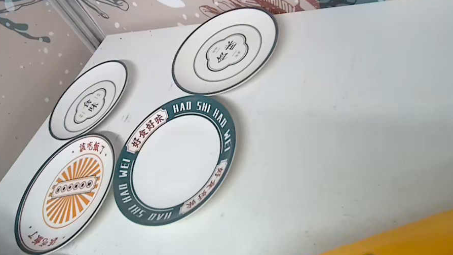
Prompt: Which one is more in the foreground, the rim-lettered plate at 179,149 or the lettered plate at 226,49?
Response: That would be the rim-lettered plate.

Prompt: Is the rim-lettered plate at 179,149 small enough across to fit a 30 centimetres opening? Answer yes or no.
Response: yes

Prompt: So how far is the lettered plate at 226,49 from the rim-lettered plate at 179,149?
Response: Straight line: 17.5 centimetres.

